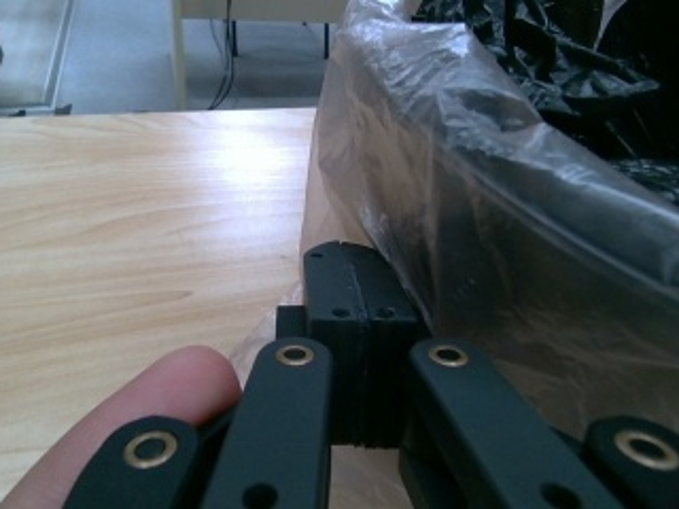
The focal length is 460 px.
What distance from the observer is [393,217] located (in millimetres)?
114

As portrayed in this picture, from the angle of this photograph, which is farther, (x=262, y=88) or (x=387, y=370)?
(x=262, y=88)

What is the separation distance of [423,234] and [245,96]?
1782 mm

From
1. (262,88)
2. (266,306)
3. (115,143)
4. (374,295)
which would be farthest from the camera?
(262,88)

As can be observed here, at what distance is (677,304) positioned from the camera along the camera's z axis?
69 millimetres

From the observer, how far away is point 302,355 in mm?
73

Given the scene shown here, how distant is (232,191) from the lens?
0.987ft

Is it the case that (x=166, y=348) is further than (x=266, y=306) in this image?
No

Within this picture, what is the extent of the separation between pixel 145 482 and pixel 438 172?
0.073 meters

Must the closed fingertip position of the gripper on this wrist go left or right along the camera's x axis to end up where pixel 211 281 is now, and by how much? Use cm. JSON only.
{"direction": "left", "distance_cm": 7.0}

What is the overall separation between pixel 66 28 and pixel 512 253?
7.741 ft

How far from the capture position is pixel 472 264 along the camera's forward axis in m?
0.092

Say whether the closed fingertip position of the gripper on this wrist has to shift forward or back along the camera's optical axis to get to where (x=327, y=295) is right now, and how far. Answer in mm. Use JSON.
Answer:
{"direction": "back", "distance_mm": 26}

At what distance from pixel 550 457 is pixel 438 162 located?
57mm

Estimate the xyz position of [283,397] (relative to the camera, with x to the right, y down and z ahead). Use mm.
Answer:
(-8, 19, 61)

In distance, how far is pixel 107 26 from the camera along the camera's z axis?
1944 millimetres

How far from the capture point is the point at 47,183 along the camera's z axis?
27.6cm

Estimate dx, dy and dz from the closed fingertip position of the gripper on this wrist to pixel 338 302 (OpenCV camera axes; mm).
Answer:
(0, 1, -28)

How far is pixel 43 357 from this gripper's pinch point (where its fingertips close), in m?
0.163

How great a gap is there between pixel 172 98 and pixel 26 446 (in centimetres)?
164.0

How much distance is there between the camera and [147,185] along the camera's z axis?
0.958 feet

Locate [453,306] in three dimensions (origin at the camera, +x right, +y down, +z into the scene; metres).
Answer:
(0.023, 0.011, 0.097)

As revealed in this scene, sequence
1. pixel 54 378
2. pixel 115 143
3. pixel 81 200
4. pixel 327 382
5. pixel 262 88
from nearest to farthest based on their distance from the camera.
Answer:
pixel 327 382 → pixel 54 378 → pixel 81 200 → pixel 115 143 → pixel 262 88

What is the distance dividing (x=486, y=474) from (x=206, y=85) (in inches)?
74.52

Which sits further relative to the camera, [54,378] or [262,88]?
[262,88]

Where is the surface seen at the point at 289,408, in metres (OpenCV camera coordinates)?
(-0.007, 0.020, 0.059)

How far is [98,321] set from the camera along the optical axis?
8.46 inches
